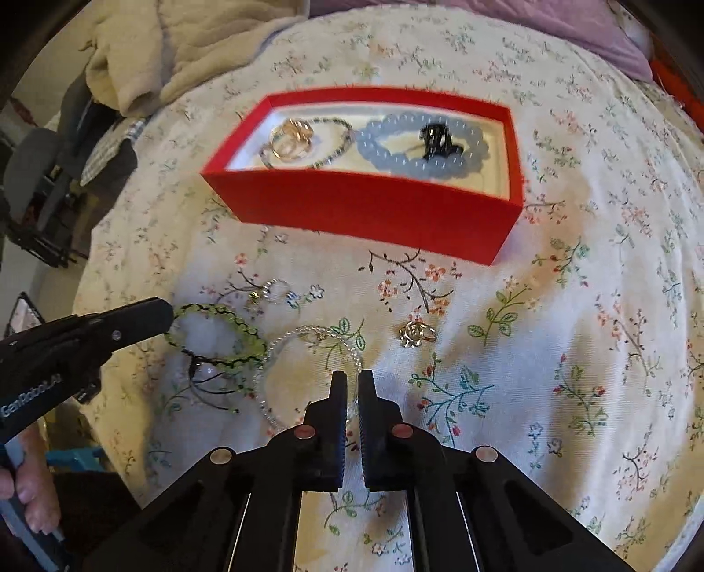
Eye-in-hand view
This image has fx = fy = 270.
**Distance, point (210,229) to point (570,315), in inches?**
10.3 in.

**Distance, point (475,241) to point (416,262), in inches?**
1.5 in.

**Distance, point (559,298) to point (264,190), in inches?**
7.1 in.

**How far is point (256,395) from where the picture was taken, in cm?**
14.8 cm.

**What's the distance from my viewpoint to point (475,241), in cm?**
12.7 cm.

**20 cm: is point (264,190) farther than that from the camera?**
No.

